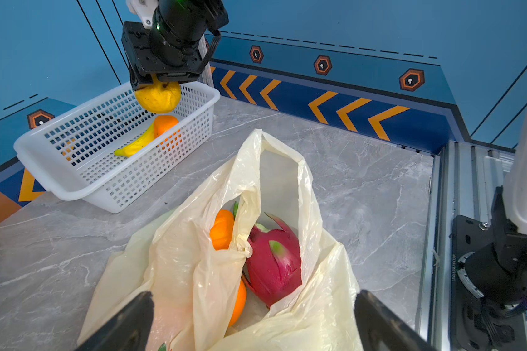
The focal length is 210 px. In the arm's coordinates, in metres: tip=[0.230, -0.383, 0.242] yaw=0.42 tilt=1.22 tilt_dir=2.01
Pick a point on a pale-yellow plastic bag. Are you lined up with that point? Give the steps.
Pale-yellow plastic bag: pixel (188, 276)
Spot straight below the gripper: (260, 345)
Offset right in the image ≈ -0.064 m
Offset up in the image ≈ 0.047 m
Image right, in the arm's axes = (cos(yaw), sin(yaw)) = (cos(0.42), sin(0.42)) = (0.913, 0.408)
Image up, in the arm's axes = (-sin(yaw), cos(yaw)) = (-0.408, 0.913)
Move = offset right × image right + offset up × image up = -0.064 × (0.913, 0.408) + 0.047 × (-0.408, 0.913) = (-0.078, 0.017) m
New position = tip + move = (0.230, -0.383) + (-0.078, 0.017) = (0.152, -0.366) m
Distance to move = √((-0.078)² + 0.017²) = 0.080 m
Lined up (within 0.02 m)? 0.080 ≥ 0.02, so no
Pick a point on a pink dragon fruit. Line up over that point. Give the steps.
Pink dragon fruit: pixel (273, 259)
Spot straight below the gripper: (260, 345)
Offset right in the image ≈ 0.017 m
Offset up in the image ≈ 0.083 m
Image right, in the arm's axes = (cos(yaw), sin(yaw)) = (cos(0.42), sin(0.42)) = (0.913, 0.408)
Image up, in the arm's axes = (-sin(yaw), cos(yaw)) = (-0.408, 0.913)
Move = offset right × image right + offset up × image up = 0.017 × (0.913, 0.408) + 0.083 × (-0.408, 0.913) = (-0.018, 0.083) m
New position = tip + move = (0.230, -0.383) + (-0.018, 0.083) = (0.212, -0.300) m
Distance to move = √((-0.018)² + 0.083²) = 0.085 m
Lined up to begin with (within 0.02 m)? 0.085 ≥ 0.02, so no
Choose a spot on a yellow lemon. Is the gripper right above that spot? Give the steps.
Yellow lemon: pixel (158, 95)
Spot straight below the gripper: (260, 345)
Offset right in the image ≈ -0.152 m
Offset up in the image ≈ 0.302 m
Image right, in the arm's axes = (cos(yaw), sin(yaw)) = (cos(0.42), sin(0.42)) = (0.913, 0.408)
Image up, in the arm's axes = (-sin(yaw), cos(yaw)) = (-0.408, 0.913)
Move = offset right × image right + offset up × image up = -0.152 × (0.913, 0.408) + 0.302 × (-0.408, 0.913) = (-0.262, 0.214) m
New position = tip + move = (0.230, -0.383) + (-0.262, 0.214) = (-0.032, -0.169) m
Distance to move = √((-0.262)² + 0.214²) = 0.338 m
Lined up (within 0.02 m)? 0.338 ≥ 0.02, so no
